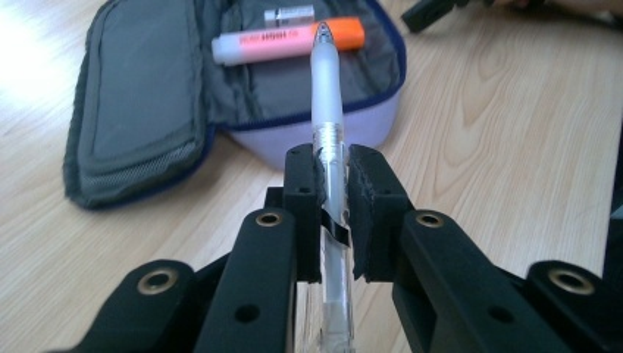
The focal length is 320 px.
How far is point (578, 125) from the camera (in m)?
0.241
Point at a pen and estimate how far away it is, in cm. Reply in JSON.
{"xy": [328, 119], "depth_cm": 10.5}
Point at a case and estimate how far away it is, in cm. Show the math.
Position in the image: (159, 97)
Opposite edges: (75, 104), (397, 104)
Apparent size = 397 - 75 = 322 px
Physical size ≈ 23.3 cm
Distance = focal length * physical size / apparent size = 320 * 23.3 / 322 = 23.2 cm
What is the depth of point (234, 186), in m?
0.213
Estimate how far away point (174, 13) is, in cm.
25.2
